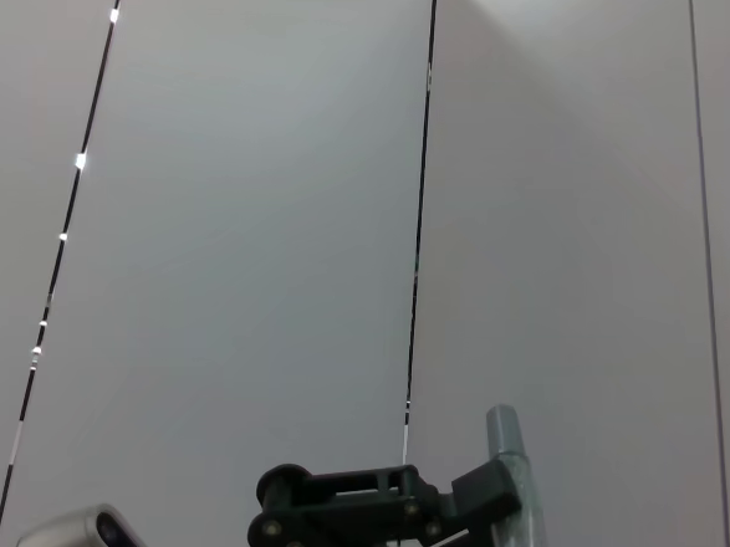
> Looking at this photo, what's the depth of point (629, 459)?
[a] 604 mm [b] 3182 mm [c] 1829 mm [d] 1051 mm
a
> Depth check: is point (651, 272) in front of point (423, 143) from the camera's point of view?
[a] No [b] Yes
b
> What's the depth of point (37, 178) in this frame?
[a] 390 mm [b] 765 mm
b
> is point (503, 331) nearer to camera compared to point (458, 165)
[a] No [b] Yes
b
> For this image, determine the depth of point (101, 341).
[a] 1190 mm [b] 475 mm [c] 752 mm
c
